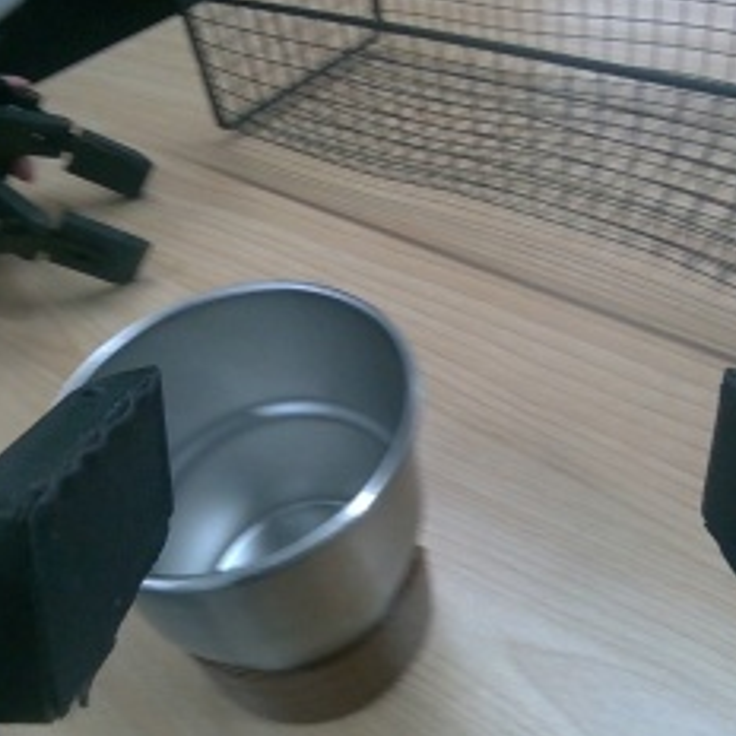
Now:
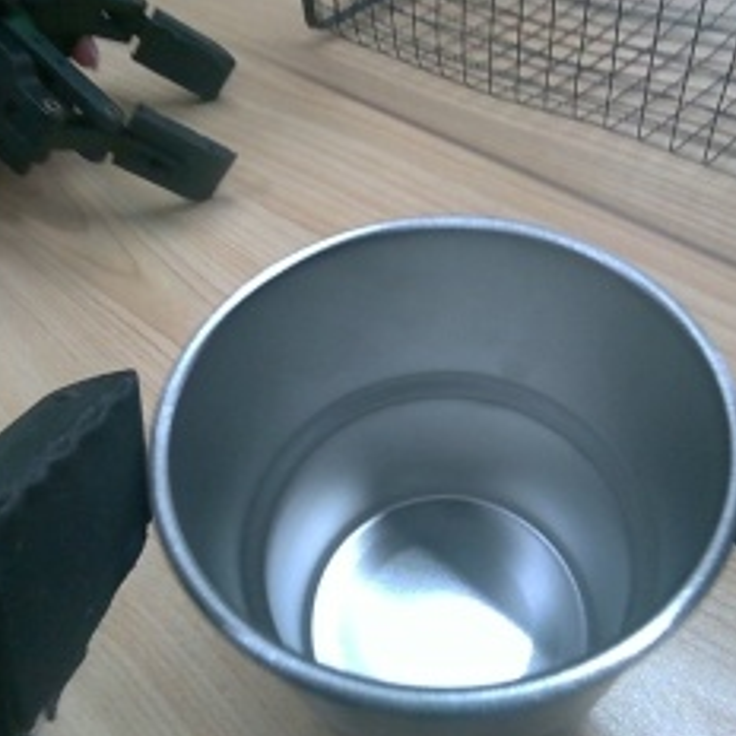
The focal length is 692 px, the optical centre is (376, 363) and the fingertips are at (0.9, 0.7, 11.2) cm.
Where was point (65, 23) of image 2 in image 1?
[2, 148]
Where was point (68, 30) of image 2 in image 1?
[5, 153]
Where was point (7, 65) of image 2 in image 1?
out of view
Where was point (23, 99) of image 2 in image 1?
out of view
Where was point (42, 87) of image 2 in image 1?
out of view
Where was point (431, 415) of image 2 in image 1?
[293, 434]
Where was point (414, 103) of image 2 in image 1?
[306, 185]
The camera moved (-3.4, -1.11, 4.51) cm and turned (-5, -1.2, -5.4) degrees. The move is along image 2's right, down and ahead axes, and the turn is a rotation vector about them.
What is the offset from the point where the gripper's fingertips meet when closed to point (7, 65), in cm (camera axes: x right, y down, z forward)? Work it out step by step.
Same point in image 1: out of view, so can't triangulate
Depth ≈ 21.3 cm
Right of the camera ≈ -11.5 cm
Down from the camera ≈ -9.3 cm
Offset = (right, down, depth) − fingertips = (-11.5, -9.3, 21.3) − (0.9, 0.7, 11.2) = (-12.4, -10.0, 10.1) cm
Between the fingers? no
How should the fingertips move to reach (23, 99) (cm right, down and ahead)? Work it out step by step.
Same point in image 1: out of view, so can't triangulate
Depth ≈ 21.4 cm
Right of the camera = (x − centre x) × depth ÷ focal length = (23 − 376) × 21.4 ÷ 692 = -10.9 cm
Down from the camera = (y − centre y) × depth ÷ focal length = (99 − 363) × 21.4 ÷ 692 = -8.2 cm
Offset = (right, down, depth) − fingertips = (-10.9, -8.2, 21.4) − (0.9, 0.7, 11.2) = (-11.8, -8.9, 10.2) cm
Between the fingers? no
